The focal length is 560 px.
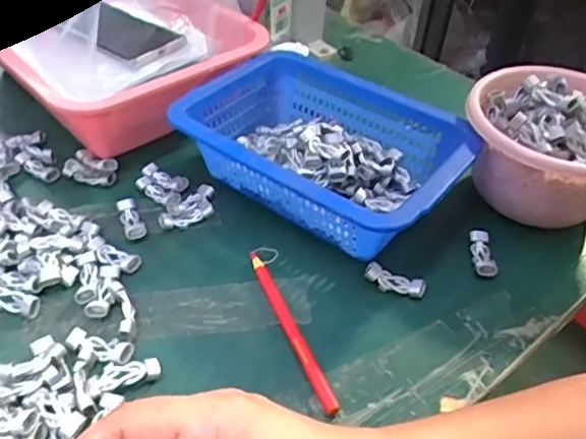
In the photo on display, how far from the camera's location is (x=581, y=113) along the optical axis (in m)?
0.43

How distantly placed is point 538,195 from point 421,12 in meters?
1.30

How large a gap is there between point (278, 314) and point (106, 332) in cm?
11.9

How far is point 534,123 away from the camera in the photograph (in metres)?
0.42

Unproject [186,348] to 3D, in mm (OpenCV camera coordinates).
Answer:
(-71, 86, 377)

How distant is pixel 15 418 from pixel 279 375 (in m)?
0.16

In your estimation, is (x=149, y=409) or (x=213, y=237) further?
(x=213, y=237)

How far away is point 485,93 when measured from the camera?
1.522ft

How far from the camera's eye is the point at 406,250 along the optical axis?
17.14 inches

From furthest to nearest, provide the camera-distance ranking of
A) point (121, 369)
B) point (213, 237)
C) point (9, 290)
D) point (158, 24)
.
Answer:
1. point (158, 24)
2. point (213, 237)
3. point (9, 290)
4. point (121, 369)

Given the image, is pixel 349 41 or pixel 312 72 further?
pixel 349 41

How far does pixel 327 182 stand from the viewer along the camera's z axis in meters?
0.46

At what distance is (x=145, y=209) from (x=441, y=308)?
0.814ft

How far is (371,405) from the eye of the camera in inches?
13.96

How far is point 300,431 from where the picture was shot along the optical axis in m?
0.21

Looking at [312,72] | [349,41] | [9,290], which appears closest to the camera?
[9,290]

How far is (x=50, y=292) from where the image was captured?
0.40 m

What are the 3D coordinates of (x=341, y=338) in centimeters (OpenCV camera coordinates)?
(3.3, 8.2, 38.6)

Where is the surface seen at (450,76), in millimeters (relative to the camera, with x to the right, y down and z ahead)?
(175, -160, 630)

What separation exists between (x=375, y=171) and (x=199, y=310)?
7.10 inches

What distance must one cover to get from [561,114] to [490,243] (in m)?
0.11

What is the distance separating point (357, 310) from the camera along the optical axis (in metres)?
0.41

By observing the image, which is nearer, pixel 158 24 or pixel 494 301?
pixel 494 301
